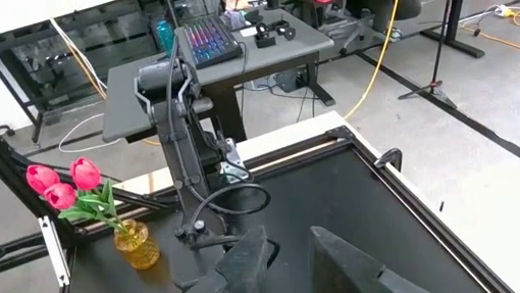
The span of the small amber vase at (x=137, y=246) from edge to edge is 7 centimetres.
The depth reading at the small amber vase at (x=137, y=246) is 66 centimetres.
